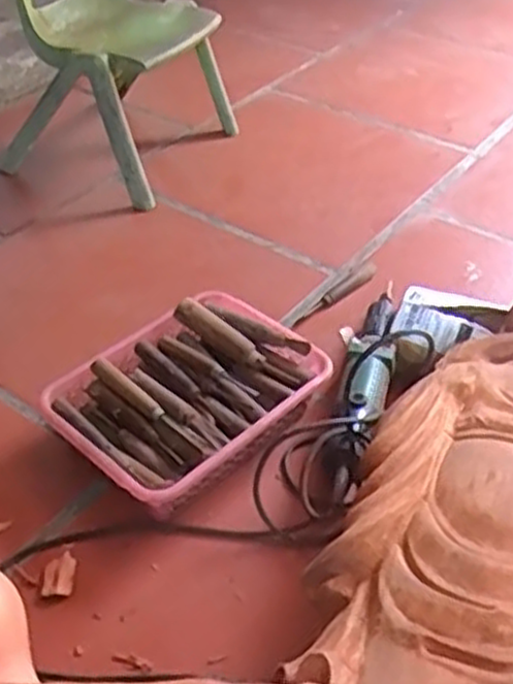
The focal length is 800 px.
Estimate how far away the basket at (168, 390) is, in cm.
100.5
